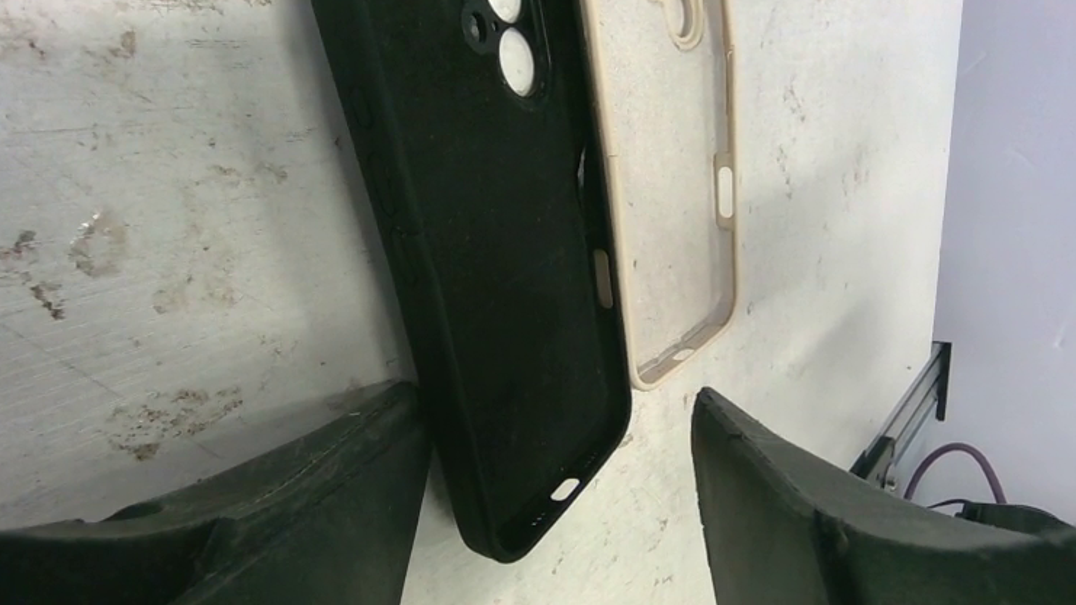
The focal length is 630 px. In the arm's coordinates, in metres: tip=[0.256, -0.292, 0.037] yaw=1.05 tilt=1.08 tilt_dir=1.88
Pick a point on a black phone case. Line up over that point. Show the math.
Black phone case: pixel (478, 157)
Where the gripper would land: (494, 381)
Error right in the picture ≈ -0.003 m
Error up in the picture ≈ 0.056 m
Picture right, in the arm's axes = (cos(yaw), sin(yaw)) = (cos(1.05), sin(1.05)) = (0.498, 0.867)
Picture up, in the arm's axes = (-sin(yaw), cos(yaw)) = (-0.867, 0.498)
Move = error right × picture right + error up × picture up = -0.003 × (0.498, 0.867) + 0.056 × (-0.867, 0.498) = (-0.050, 0.025) m
New position = tip + move = (0.256, -0.292) + (-0.050, 0.025) = (0.206, -0.267) m
Distance to move = √((-0.050)² + 0.025²) = 0.056 m
Already lined up (within 0.02 m)? 0.056 ≥ 0.02, so no
